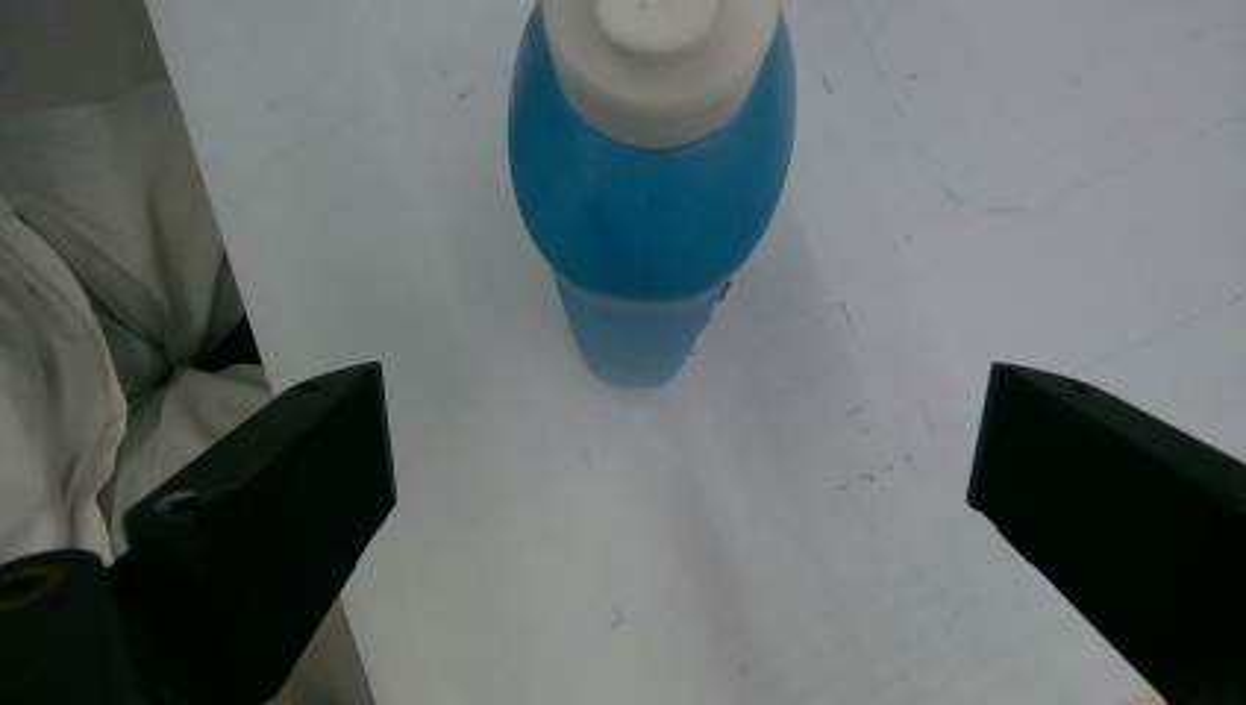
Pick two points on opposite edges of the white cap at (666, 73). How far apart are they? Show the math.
Actual size ≈ 2.7 cm
Edges: (556, 73), (756, 73)
Size in pixels = 756 − 556 = 200 px
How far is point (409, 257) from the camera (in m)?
0.278
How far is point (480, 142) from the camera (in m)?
0.285
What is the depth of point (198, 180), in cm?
43.7
